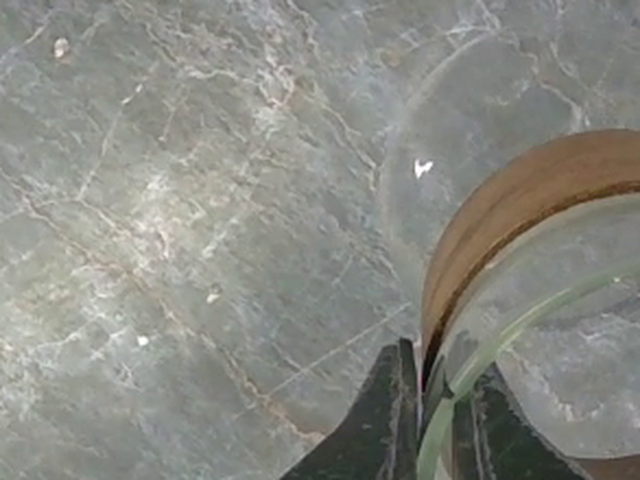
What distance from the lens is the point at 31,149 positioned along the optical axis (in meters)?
0.25

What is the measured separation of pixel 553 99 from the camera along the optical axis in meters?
0.23

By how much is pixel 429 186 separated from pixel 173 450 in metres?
0.11

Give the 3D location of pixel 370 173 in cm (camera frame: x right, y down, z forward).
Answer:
(1.4, -1.7, 24.5)

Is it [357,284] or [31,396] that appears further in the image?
[31,396]

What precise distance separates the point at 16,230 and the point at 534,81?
5.49 inches

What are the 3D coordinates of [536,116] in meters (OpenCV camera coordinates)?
(0.055, -0.031, 0.236)

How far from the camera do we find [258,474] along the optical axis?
11.02 inches

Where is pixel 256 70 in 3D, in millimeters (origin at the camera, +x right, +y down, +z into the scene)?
(-15, -42, 239)

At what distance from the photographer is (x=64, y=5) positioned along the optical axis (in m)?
0.24

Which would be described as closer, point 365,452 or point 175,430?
point 365,452

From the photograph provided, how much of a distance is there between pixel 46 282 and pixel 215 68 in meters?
0.07

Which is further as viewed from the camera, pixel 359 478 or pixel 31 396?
pixel 31 396

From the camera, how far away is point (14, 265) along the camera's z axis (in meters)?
0.26

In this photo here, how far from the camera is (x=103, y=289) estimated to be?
0.26m

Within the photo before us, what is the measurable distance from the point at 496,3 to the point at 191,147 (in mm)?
85

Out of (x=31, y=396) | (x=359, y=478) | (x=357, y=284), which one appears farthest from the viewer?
(x=31, y=396)

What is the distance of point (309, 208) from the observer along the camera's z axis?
0.25 meters

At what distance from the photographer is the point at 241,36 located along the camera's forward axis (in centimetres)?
23.6

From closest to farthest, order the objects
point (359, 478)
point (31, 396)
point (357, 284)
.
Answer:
point (359, 478) < point (357, 284) < point (31, 396)

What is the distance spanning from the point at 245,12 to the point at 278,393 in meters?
0.10

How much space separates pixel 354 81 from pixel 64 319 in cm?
10.3

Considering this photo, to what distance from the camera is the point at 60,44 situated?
9.49 inches
